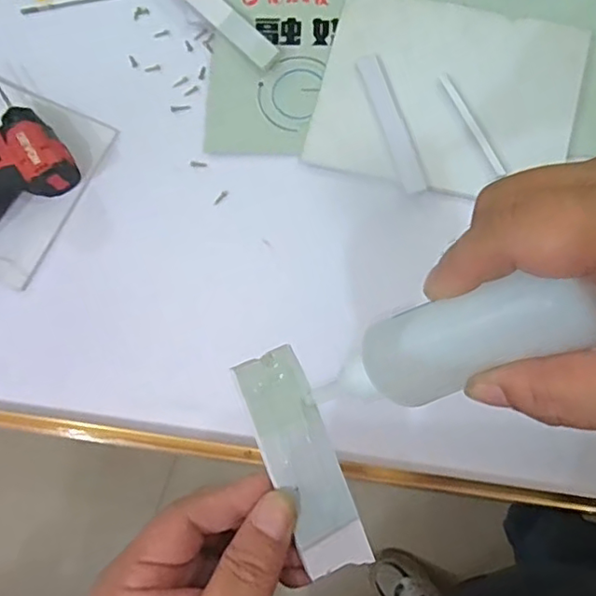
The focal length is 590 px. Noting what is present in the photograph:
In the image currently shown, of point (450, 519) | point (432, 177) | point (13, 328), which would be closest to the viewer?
point (432, 177)

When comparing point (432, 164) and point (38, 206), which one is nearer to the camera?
point (432, 164)

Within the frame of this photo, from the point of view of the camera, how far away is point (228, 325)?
0.712m

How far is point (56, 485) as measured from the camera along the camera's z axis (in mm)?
1634

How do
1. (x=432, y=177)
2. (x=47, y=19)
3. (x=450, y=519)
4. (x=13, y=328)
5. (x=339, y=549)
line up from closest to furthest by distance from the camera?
(x=339, y=549)
(x=432, y=177)
(x=13, y=328)
(x=47, y=19)
(x=450, y=519)

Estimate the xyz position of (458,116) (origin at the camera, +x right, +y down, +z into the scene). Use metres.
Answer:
(0.193, -0.219, 0.687)

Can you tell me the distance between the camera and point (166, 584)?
266 millimetres

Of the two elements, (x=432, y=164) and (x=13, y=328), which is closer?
(x=432, y=164)

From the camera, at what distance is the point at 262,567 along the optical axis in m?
0.256

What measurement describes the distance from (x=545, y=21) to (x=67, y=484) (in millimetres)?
1528

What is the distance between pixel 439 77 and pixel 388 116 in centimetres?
8.0

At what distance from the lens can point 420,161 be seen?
0.681 meters

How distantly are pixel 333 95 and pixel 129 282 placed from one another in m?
0.336

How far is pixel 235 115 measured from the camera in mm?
756

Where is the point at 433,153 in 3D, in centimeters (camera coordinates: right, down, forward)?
(16.0, -17.1, 68.1)

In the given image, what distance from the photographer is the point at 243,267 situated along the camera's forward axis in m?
0.719

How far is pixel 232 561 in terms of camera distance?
0.258 meters

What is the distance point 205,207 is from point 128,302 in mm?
145

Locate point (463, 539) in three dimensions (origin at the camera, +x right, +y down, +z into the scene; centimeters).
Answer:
(37.6, 54.5, 134.0)

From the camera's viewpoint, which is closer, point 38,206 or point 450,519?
point 38,206

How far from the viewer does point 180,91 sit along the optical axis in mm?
786

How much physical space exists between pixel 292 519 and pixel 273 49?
0.631 m

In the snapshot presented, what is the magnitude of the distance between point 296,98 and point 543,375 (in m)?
0.617
